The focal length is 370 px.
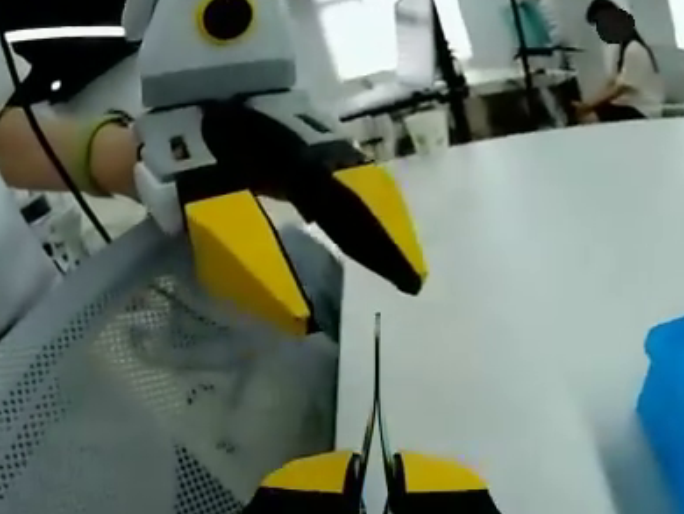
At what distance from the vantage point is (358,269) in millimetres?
361

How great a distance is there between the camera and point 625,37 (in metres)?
1.211

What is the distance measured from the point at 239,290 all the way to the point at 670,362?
180 millimetres

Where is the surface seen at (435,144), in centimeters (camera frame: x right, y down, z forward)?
(15.3, -18.8, 58.0)

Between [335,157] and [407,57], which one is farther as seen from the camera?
[407,57]

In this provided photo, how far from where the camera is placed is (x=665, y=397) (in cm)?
11.1

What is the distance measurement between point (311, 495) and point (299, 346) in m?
0.184

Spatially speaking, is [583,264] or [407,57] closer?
[583,264]

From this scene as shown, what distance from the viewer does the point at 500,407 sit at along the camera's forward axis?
0.181 meters

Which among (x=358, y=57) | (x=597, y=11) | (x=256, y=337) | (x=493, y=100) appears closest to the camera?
(x=256, y=337)

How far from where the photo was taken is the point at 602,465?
125mm

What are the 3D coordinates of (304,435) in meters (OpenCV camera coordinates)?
(-0.025, 0.112, 0.213)

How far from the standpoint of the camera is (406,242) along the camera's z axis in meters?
0.118

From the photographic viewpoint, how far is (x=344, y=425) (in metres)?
0.205

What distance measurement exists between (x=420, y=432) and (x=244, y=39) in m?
0.218

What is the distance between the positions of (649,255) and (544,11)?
66.88 inches

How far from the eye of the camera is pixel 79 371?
147mm
